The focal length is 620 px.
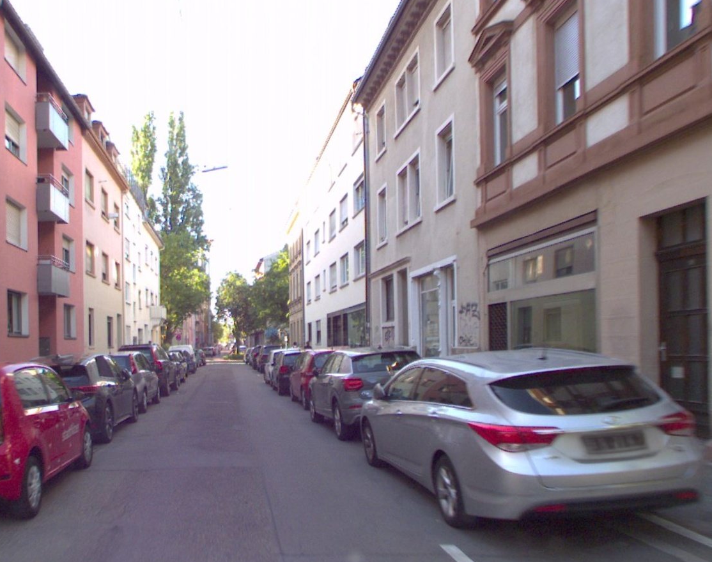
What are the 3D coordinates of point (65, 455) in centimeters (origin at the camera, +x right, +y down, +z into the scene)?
(-330, 193, 635)

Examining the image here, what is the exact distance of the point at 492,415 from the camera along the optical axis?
5178mm

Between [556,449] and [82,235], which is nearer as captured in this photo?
[556,449]

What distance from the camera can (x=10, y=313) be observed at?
59.6ft

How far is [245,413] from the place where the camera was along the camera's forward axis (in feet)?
45.5

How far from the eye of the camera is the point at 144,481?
6.64 meters

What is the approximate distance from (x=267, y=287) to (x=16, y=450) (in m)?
55.0

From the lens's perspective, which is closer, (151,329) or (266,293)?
(151,329)

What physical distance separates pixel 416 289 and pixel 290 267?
35776 mm

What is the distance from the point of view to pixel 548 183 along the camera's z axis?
38.2 feet

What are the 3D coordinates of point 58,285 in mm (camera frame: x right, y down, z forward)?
(-10265, 52, 19761)

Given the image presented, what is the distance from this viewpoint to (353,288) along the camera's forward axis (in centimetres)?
2820

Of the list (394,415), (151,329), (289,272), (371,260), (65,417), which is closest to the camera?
(65,417)

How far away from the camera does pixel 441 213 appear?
56.3 feet

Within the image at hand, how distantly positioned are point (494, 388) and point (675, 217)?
5.36 metres

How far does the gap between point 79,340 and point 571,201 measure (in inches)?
795

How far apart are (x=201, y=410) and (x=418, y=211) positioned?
30.6 feet

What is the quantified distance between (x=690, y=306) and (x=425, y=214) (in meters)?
9.90

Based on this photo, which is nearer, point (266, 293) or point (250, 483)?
point (250, 483)

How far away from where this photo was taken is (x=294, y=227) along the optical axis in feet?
169

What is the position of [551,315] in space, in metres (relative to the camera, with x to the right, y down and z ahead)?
(3.37, 0.68, 12.44)

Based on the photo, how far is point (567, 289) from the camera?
1122 cm

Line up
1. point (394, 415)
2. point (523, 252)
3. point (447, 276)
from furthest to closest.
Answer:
point (447, 276) > point (523, 252) > point (394, 415)
